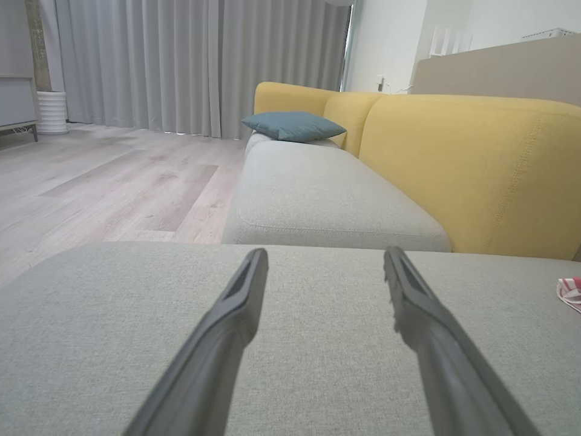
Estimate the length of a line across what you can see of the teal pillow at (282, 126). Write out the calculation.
Actual size ~ 56.8 cm
Edge pixels: (249, 126), (341, 126)
Size in the image = 341 - 249 = 92 px
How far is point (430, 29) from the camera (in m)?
1.668
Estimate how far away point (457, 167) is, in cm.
81.2
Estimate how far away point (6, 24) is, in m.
2.169
